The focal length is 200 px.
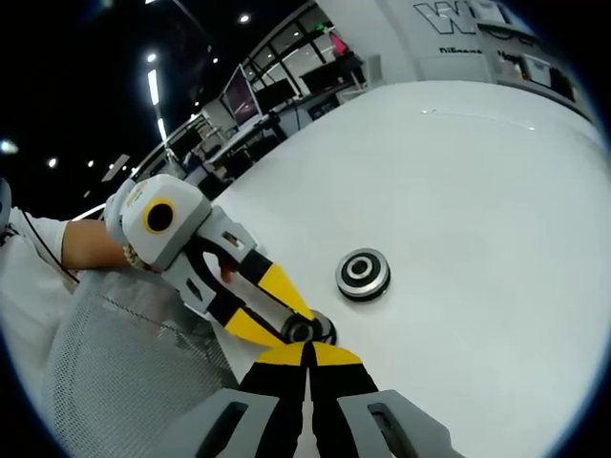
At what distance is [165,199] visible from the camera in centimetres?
12.1

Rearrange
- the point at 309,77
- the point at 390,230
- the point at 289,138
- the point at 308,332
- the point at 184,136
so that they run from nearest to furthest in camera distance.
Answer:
the point at 308,332 → the point at 390,230 → the point at 289,138 → the point at 309,77 → the point at 184,136

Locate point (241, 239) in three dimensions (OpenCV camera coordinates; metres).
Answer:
(-0.054, -0.002, 0.155)

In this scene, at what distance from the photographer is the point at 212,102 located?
401.7 cm

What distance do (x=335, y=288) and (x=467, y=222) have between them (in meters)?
0.138

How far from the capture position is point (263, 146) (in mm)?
2600

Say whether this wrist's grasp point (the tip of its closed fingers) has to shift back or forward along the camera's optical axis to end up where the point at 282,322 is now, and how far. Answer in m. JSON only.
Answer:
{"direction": "forward", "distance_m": 0.045}

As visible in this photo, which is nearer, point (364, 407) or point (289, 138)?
point (364, 407)

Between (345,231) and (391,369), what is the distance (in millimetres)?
144

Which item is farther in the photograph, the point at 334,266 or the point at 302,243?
the point at 302,243

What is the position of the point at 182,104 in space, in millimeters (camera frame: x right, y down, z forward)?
(-2983, -3275, 3264)

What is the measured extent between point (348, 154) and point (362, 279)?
0.275 metres

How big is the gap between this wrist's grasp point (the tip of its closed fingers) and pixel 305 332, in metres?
0.010

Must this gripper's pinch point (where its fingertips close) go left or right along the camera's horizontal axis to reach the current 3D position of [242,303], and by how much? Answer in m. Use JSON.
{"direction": "left", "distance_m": 0.054}

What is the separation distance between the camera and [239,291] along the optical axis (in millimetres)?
228

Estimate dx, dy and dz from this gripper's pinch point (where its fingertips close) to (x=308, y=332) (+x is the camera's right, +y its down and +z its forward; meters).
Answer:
(-0.004, 0.002, 0.006)

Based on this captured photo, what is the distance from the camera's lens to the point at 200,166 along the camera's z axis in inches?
128.52

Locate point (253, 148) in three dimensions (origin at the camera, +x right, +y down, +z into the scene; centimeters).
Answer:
(-83.1, -142.0, 274.8)

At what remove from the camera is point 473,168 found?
0.177 metres

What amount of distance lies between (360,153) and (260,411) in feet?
1.187

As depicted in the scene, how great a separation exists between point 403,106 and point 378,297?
0.552 meters

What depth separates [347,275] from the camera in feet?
0.493

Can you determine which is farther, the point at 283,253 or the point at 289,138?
the point at 289,138

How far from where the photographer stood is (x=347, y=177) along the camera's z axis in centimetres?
28.4

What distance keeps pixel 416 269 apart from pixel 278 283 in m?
0.108

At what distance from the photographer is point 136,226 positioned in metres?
0.110

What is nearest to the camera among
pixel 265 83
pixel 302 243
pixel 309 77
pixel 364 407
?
pixel 364 407
